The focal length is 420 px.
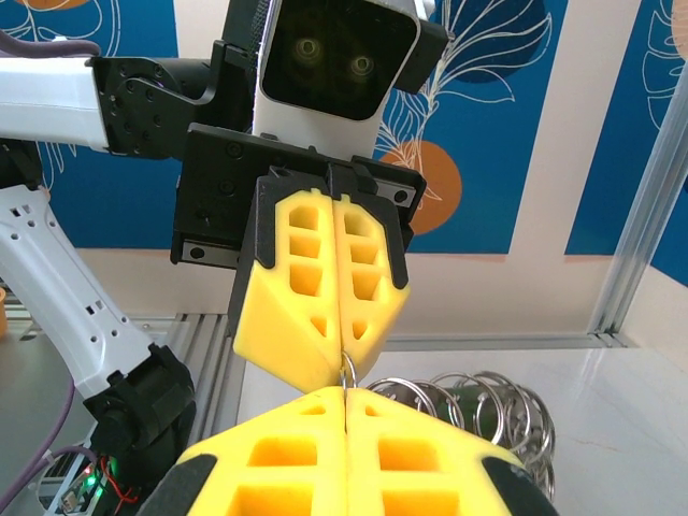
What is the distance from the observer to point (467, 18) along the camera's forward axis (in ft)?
1.896

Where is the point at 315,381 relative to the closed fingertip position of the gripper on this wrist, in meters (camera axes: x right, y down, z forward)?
(-0.008, -0.001, 0.019)

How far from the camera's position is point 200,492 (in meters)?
0.055

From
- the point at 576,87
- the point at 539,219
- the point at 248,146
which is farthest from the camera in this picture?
the point at 539,219

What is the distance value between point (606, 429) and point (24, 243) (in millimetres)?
698

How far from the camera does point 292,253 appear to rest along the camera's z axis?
0.129 m

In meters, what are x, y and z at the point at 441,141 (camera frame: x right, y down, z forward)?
(0.152, -0.179, 0.646)

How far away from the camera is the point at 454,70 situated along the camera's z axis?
0.605 meters

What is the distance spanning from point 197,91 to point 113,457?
0.363m

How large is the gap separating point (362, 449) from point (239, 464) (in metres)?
0.019

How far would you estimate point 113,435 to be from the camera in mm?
377

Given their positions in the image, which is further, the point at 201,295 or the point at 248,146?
the point at 201,295

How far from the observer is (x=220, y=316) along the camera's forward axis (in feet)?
2.447

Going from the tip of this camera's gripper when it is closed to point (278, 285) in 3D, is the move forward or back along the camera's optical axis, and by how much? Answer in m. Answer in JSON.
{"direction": "forward", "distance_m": 0.022}

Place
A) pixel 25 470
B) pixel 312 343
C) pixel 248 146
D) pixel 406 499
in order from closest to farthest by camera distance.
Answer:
pixel 406 499 < pixel 312 343 < pixel 248 146 < pixel 25 470

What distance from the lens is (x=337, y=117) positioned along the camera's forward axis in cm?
15.4

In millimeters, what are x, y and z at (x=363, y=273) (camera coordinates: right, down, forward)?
(7, 5, 131)

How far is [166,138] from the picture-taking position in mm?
237

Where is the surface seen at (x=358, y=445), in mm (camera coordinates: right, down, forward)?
(3, 30, 67)

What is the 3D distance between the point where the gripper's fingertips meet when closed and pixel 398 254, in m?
0.061

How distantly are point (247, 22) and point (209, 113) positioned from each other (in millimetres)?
51

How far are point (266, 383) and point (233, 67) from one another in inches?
18.42

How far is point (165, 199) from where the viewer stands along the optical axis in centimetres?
64.7

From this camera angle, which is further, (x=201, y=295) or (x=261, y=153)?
(x=201, y=295)

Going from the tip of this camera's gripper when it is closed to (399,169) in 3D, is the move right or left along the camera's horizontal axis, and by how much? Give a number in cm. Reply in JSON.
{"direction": "right", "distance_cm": 2.3}

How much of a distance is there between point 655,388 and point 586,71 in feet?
1.609

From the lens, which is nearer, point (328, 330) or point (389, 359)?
point (328, 330)
